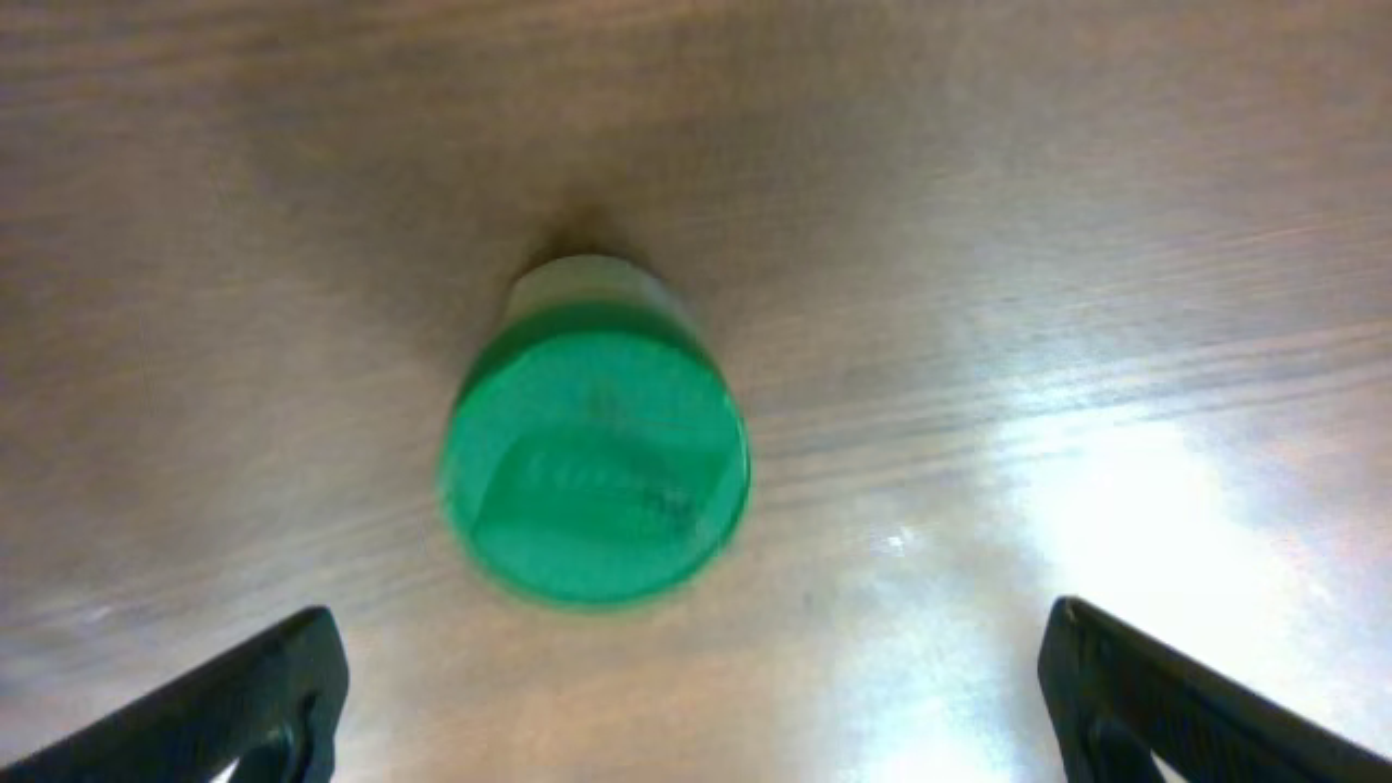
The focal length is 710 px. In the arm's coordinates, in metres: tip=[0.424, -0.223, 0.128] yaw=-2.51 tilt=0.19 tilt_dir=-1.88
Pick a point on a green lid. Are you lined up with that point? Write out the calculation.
Green lid: at (597, 446)
Where the gripper would land: (655, 477)
Error right in the image ≈ -0.012 m
Error up in the image ≈ 0.007 m
Image right, in the arm's axes = (cos(yaw), sin(yaw)) = (cos(-2.51), sin(-2.51)) = (-0.807, -0.590)
Image up, in the arm's axes = (-sin(yaw), cos(yaw)) = (0.590, -0.807)
Move = error right × image right + error up × image up = -0.012 × (-0.807, -0.590) + 0.007 × (0.590, -0.807) = (0.014, 0.001) m
New position = tip + move = (0.424, -0.223) + (0.014, 0.001) = (0.438, -0.222) m
Distance to move = √(0.014² + 0.001²) = 0.014 m
Lined up (within 0.02 m)? 0.014 < 0.02, so yes
